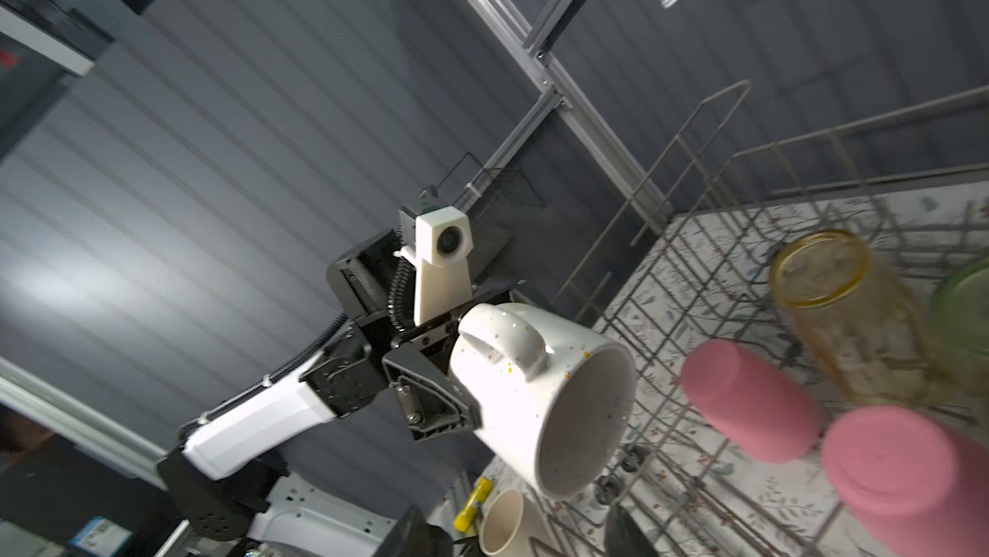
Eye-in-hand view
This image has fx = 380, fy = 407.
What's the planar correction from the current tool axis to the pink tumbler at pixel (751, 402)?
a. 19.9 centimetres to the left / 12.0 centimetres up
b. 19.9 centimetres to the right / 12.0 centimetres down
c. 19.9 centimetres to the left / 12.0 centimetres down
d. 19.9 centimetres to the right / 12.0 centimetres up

b.

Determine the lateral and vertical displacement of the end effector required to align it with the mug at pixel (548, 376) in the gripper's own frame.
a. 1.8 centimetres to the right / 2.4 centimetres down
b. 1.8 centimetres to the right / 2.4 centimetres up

a.

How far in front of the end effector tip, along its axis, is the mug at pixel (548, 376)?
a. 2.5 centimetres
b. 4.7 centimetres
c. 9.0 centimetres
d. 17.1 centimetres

c.

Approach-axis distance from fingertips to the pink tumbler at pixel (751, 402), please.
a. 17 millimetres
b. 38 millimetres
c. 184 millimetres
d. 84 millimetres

c.

